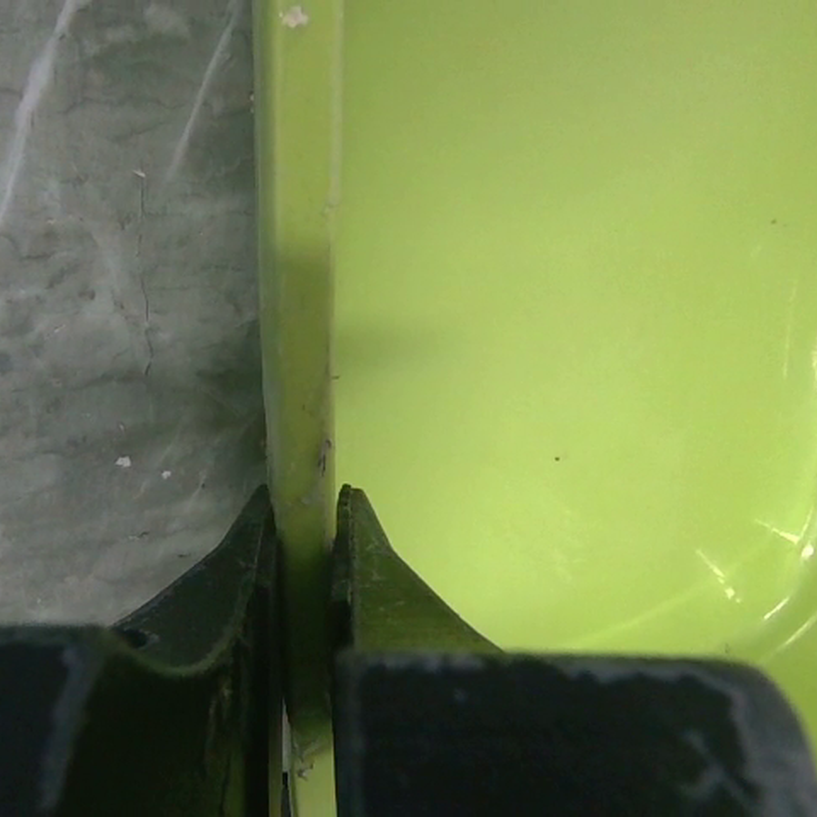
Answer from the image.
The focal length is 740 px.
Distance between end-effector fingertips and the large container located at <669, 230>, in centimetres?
13.3

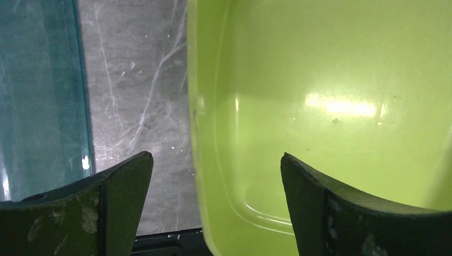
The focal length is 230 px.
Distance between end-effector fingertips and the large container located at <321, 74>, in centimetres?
16.6

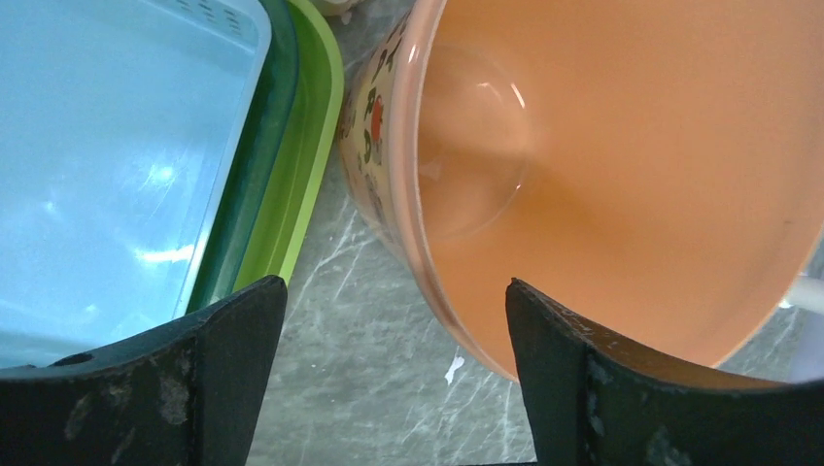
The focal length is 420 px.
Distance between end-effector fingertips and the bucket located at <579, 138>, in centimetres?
28.2

